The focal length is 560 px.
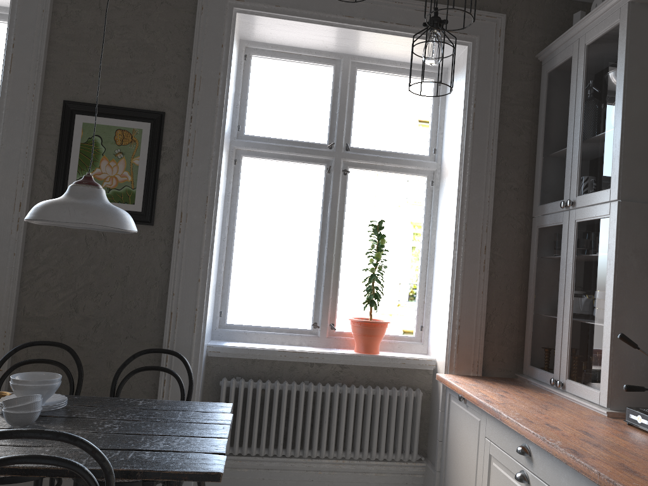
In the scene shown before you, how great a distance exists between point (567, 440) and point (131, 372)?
1.99 metres

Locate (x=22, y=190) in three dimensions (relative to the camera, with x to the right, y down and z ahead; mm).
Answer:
(-1678, -272, 2887)

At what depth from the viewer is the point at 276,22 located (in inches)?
126

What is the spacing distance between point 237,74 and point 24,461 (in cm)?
261

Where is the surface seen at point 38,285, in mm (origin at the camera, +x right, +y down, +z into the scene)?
(-1604, 218, 2908)

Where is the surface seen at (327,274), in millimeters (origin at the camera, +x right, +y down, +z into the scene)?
(-129, 199, 3492)

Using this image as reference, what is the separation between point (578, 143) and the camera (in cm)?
282

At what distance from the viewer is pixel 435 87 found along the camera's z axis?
3.68 m

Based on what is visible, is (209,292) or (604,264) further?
(209,292)

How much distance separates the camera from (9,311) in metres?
2.85

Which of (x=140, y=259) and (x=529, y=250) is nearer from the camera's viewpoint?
(x=140, y=259)

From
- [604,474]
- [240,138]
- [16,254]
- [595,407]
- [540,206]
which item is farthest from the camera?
[240,138]

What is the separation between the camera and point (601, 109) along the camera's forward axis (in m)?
2.67

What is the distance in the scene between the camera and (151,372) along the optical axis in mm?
2966

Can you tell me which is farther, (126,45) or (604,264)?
(126,45)

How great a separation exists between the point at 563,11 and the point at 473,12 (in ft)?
1.94

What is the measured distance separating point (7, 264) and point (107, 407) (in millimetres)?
1071

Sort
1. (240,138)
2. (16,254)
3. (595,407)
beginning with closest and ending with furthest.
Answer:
(595,407)
(16,254)
(240,138)

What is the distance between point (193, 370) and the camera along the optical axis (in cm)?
297

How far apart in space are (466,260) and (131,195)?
1.88 m

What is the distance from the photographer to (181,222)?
299 centimetres

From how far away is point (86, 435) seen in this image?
6.42ft

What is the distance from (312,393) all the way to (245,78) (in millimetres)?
1959
